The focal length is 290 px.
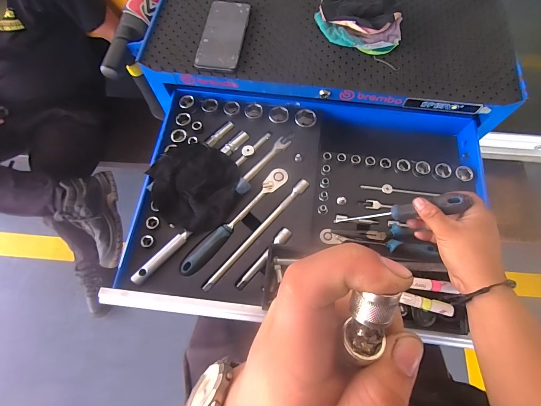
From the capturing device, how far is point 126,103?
1.229 m

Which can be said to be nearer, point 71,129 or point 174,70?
point 174,70

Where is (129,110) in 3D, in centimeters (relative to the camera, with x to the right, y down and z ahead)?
(-60.1, -39.8, 125.0)

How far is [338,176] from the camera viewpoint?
520 millimetres

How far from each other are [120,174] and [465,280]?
1.121 meters

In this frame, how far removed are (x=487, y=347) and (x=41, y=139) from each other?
119.3 cm

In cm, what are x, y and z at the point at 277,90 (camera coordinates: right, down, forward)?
(1.5, -22.1, 56.4)

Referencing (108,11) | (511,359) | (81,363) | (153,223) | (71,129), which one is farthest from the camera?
(81,363)

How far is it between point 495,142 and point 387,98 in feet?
4.600

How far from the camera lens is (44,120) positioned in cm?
91.0

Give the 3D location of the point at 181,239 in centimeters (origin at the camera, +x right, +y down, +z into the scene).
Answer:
(-14.5, 6.0, 47.5)

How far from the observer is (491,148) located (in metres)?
1.507

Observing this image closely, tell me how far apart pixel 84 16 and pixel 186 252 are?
0.767 m

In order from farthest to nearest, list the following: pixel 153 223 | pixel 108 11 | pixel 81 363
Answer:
pixel 81 363
pixel 108 11
pixel 153 223

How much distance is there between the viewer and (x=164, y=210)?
49.3 centimetres

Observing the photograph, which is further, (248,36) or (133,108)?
(133,108)

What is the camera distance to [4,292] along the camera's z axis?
1373 millimetres

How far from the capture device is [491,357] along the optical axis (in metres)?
0.308

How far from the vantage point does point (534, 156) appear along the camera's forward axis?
57.30 inches

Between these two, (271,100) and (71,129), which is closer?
(271,100)

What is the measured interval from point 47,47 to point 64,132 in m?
0.251

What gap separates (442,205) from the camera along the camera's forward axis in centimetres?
37.5

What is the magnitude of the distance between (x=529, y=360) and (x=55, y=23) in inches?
45.18
